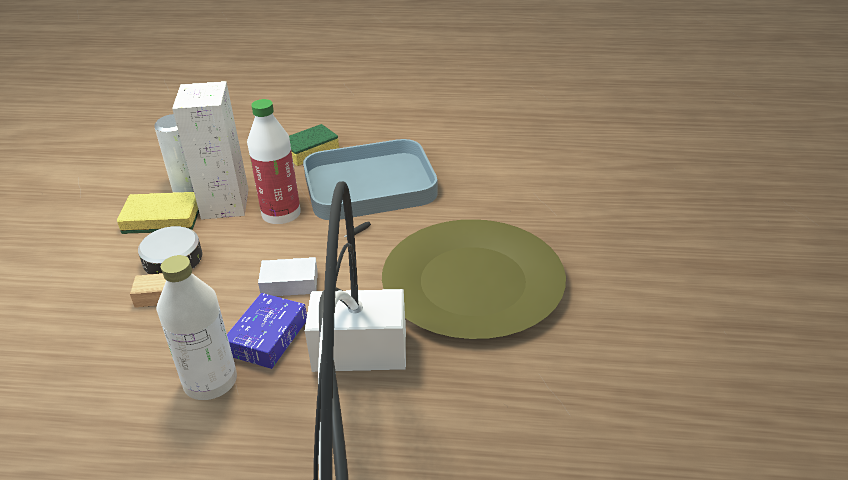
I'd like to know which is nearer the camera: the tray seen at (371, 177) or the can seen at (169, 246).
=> can
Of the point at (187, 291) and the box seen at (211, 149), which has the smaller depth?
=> point at (187, 291)
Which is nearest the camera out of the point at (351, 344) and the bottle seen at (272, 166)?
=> point at (351, 344)
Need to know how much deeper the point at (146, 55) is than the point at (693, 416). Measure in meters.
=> 0.843
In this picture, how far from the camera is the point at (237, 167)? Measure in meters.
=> 1.139
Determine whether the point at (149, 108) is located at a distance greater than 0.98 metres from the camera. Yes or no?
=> Yes
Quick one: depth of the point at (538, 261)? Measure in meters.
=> 1.041
